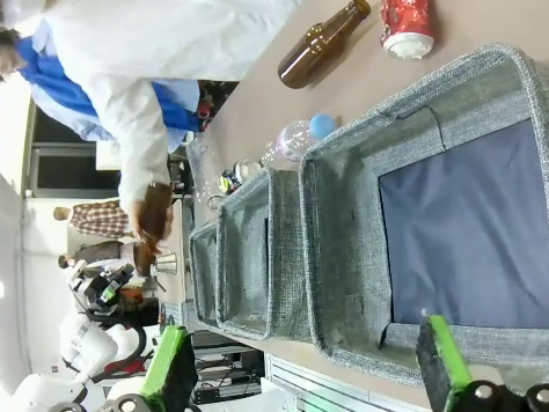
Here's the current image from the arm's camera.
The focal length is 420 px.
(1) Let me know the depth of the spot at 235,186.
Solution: 84.2 cm or so.
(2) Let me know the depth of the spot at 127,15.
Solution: 77.3 cm or so.
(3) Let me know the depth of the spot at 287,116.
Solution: 70.5 cm or so.
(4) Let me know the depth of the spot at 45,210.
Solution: 527.0 cm or so.
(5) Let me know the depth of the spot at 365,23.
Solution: 48.9 cm or so.
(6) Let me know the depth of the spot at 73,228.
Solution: 515.5 cm or so.
